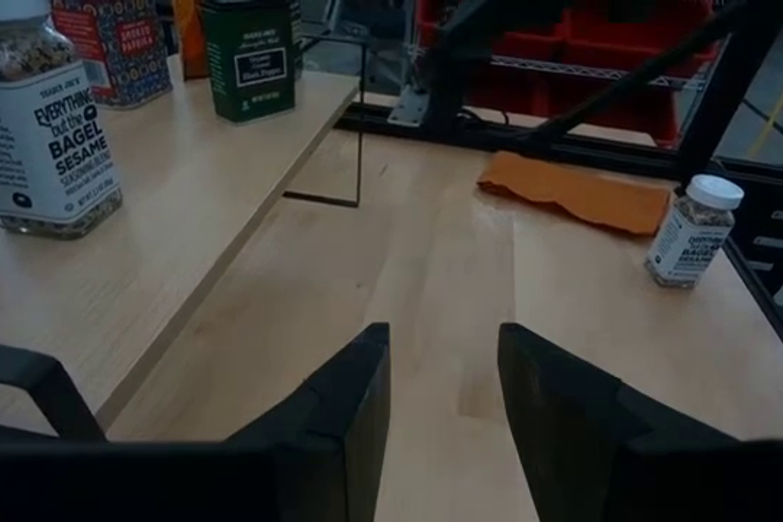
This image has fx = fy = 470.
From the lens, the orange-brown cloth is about 60.1 cm away.
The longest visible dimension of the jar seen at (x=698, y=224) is 11.6 cm.
